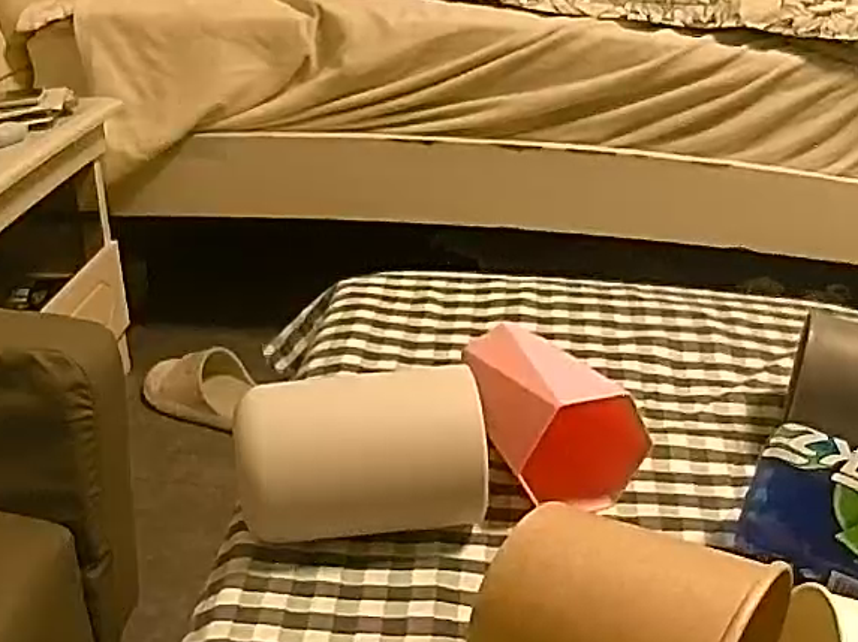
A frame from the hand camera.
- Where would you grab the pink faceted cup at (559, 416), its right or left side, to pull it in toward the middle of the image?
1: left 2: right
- 1
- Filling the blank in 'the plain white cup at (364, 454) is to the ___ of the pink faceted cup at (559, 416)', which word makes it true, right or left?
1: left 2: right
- 1
